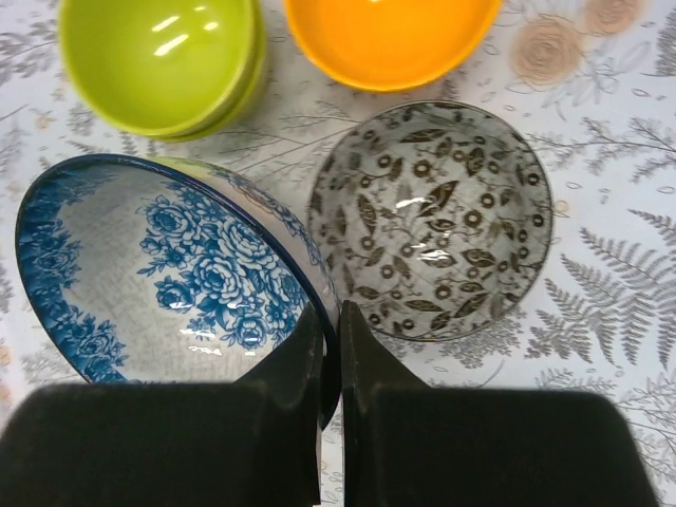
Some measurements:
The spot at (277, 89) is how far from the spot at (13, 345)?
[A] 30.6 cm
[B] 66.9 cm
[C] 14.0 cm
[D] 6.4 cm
A
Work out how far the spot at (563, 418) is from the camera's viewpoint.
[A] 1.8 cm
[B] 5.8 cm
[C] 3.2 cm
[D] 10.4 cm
C
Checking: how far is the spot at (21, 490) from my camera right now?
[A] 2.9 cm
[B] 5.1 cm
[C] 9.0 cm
A
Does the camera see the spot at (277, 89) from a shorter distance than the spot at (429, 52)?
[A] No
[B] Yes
A
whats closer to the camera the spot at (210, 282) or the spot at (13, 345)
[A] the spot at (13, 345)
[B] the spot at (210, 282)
B
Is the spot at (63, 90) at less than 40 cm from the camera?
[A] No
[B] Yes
B
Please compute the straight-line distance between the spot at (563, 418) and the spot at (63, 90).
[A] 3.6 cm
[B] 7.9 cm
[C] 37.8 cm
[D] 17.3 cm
C
